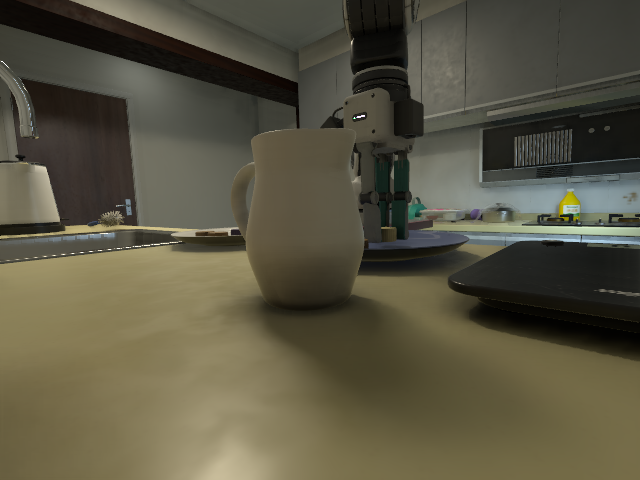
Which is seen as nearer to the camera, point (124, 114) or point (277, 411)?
point (277, 411)

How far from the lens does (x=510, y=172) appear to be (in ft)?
7.365

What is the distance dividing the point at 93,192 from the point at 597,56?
3642 mm

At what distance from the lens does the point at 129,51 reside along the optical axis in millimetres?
2215

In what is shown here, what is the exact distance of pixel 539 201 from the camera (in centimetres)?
219.4

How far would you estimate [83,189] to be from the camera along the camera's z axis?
9.040 feet

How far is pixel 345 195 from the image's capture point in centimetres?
18.3

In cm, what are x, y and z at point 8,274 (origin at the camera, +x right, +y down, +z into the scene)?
(-31.7, 3.5, 32.8)

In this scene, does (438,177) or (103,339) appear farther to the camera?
(438,177)

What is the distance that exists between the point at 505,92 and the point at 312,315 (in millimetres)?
2314

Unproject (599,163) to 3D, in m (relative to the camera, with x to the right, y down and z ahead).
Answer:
(1.679, -0.460, 1.935)

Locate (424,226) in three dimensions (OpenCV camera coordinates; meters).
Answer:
(0.334, -0.043, 1.029)

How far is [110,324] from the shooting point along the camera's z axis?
0.173 meters

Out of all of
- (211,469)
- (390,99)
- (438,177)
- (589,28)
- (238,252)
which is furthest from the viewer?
(438,177)

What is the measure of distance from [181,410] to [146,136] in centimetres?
357.9

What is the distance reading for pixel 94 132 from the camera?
2.794m

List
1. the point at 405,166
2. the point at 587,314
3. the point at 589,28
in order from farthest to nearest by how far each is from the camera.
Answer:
the point at 589,28, the point at 405,166, the point at 587,314

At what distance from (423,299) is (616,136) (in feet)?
7.957

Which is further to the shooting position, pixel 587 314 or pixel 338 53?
pixel 338 53

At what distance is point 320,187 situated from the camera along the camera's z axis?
0.174m

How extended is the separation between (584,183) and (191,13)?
292.5 centimetres

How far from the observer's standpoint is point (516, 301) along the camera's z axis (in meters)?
0.148

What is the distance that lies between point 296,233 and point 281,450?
105mm
